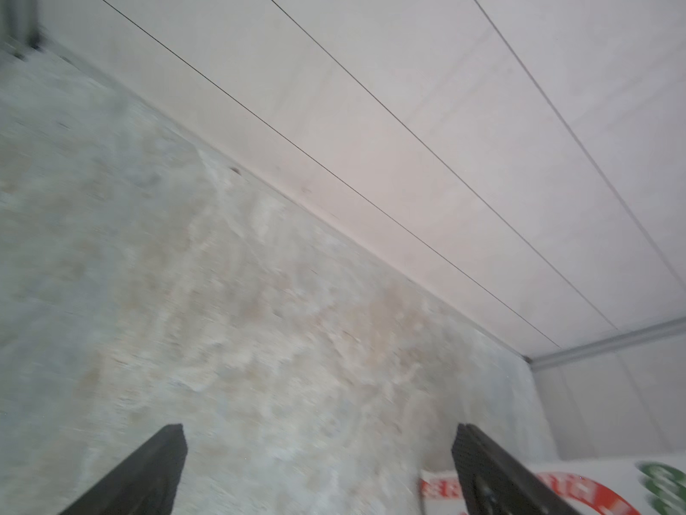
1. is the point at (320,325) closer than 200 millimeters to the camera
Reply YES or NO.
NO
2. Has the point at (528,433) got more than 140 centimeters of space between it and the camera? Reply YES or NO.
NO
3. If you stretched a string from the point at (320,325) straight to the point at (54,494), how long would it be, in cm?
28.9 centimeters
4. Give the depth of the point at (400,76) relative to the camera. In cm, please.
40.3 centimeters
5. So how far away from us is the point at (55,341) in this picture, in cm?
21.4 centimeters
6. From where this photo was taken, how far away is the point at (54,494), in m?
0.175 meters
